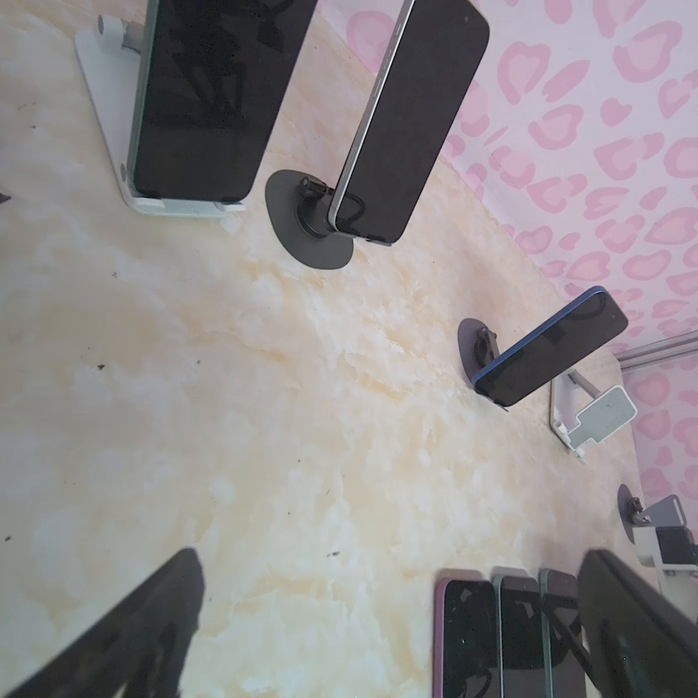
Sharing only one half of the picture, right or left, which half would mostly show the white phone stand at <105, 103>?
Left

If I flick the white phone stand at <105, 103> sideways toward whichever left-or-right border of the image is closest, does it go left or right?
Left

